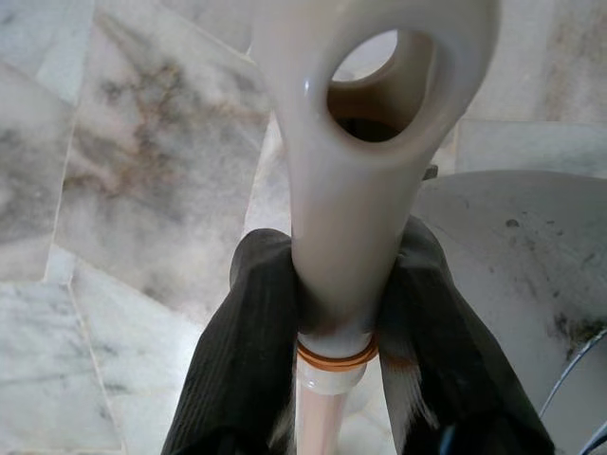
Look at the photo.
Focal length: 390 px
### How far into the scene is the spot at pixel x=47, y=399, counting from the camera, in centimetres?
74.9

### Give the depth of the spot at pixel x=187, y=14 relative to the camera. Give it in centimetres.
63.9

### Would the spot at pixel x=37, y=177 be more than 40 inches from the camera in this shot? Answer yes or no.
No

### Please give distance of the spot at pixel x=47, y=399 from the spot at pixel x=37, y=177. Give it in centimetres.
42.7

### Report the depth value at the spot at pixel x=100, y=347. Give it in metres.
0.725

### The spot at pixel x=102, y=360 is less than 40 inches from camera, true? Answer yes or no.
Yes

